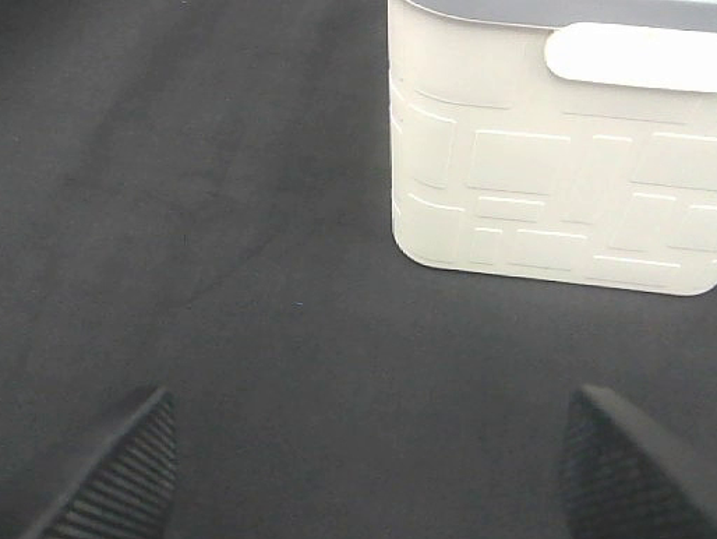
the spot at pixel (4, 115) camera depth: 53.0 cm.
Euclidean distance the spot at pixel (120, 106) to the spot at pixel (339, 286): 24.2 cm.
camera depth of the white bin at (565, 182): 36.3 cm.
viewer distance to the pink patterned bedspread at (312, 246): Not in the image.
